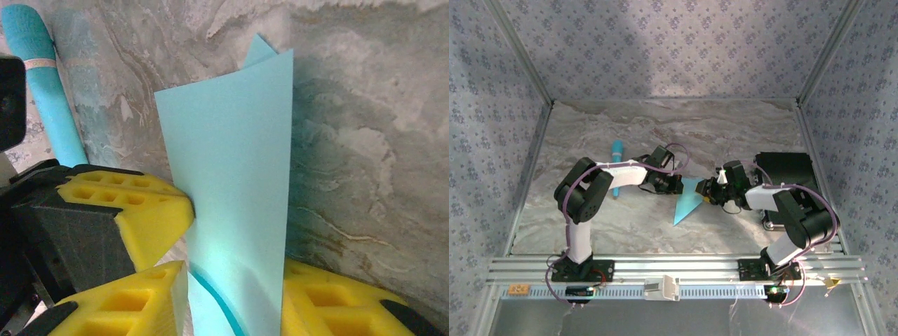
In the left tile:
The slim turquoise stick at pixel (42,84) is on the left or the right of the end effector?
=> Left, I think.
After going 40 cm forward, am I still short of the slim turquoise stick at pixel (42,84)?
=> No
From the wrist camera's point of view, how high or low is the slim turquoise stick at pixel (42,84) relative to the gripper's aim?
=> Estimate: 2.7 cm up.
